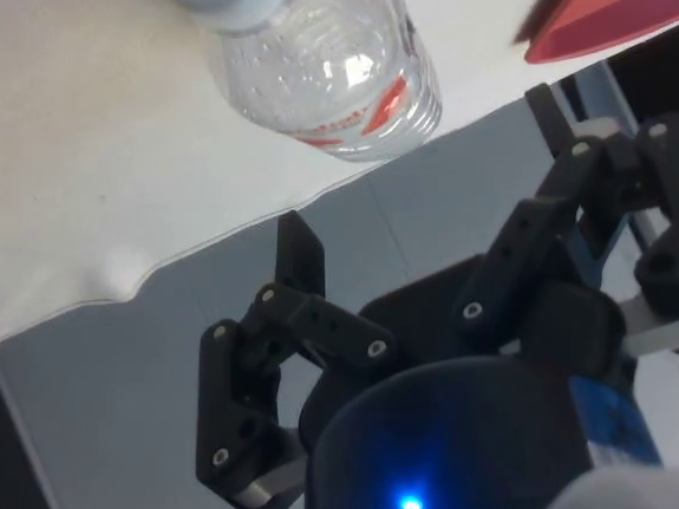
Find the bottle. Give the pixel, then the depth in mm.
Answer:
(332,67), 214 mm

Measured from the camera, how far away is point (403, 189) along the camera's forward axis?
4.603ft

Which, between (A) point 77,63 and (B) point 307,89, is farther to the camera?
(A) point 77,63

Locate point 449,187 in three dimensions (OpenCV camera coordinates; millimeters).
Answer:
(213, -131, 1401)

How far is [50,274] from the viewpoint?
57.6 centimetres

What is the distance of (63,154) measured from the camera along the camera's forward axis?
0.34 m

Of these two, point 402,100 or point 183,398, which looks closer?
point 402,100

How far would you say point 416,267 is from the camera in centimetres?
139.8

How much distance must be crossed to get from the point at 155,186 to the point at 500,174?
3.377 ft

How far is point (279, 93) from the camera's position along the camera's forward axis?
0.718ft

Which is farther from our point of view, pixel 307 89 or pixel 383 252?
pixel 383 252

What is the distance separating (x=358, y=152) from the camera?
0.32 m

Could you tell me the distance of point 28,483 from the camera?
4.367 feet

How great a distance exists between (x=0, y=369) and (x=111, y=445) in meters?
0.26

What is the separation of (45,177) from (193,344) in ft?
3.40

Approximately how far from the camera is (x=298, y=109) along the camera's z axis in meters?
0.23

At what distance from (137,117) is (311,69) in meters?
0.16

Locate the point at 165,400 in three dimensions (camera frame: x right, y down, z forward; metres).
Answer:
(-0.331, 0.280, 1.367)
